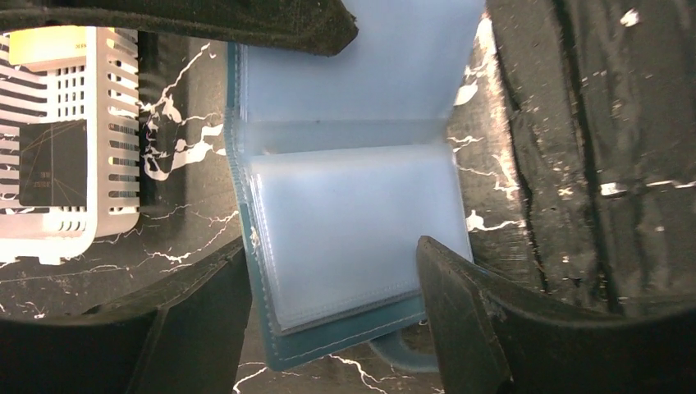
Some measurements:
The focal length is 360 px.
To keep away from the black VIP card at x=52, y=141, should the gripper head left or head right? Return JSON.
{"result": "right"}
Is the direct distance between the basket at x=49, y=223 and the gripper's fingertips over 45 cm? Return JSON.
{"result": false}
